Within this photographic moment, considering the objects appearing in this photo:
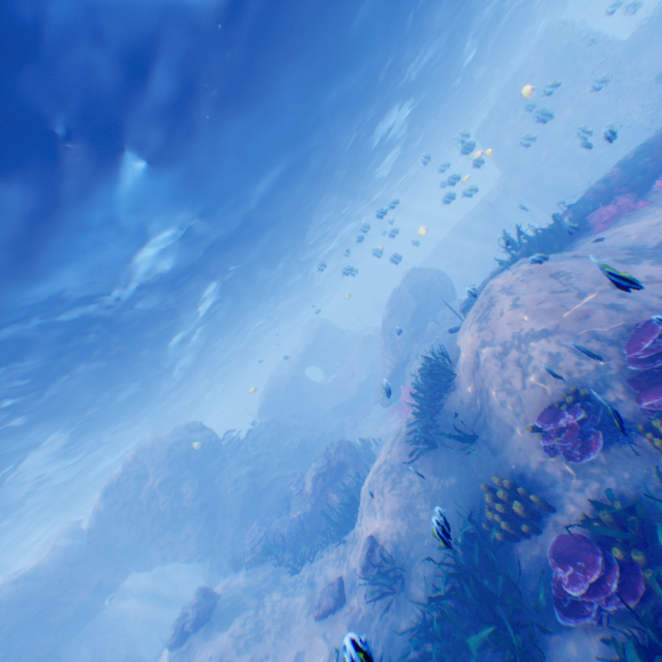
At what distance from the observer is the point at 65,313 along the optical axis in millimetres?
10727

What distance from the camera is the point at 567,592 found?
5.24m

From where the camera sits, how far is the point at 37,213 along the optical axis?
7.58 m

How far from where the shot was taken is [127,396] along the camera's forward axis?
20.2 metres

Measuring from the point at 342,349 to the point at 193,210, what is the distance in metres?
26.9

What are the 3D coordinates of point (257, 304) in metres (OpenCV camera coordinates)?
(-5.93, -2.12, 26.55)

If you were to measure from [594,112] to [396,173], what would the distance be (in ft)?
45.7

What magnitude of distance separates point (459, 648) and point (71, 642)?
67.1 ft

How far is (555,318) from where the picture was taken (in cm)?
723

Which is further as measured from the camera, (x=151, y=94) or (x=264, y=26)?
(x=264, y=26)

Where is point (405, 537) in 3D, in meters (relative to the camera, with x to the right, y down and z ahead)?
(2.05, 5.64, 9.05)

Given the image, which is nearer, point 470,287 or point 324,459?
point 470,287

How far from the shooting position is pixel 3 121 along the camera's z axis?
588 centimetres

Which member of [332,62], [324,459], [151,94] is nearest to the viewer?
[151,94]

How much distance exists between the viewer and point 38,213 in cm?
760

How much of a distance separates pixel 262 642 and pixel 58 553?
1271cm

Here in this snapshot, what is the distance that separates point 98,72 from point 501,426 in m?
11.3

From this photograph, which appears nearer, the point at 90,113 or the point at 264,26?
the point at 90,113

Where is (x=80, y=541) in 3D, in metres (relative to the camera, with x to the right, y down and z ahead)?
(-13.34, 11.20, 17.61)

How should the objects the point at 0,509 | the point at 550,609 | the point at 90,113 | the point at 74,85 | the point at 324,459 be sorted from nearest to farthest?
the point at 550,609 < the point at 74,85 < the point at 90,113 < the point at 324,459 < the point at 0,509

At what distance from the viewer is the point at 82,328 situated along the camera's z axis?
11.9m

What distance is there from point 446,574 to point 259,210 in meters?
14.7

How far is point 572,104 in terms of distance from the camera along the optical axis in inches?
940
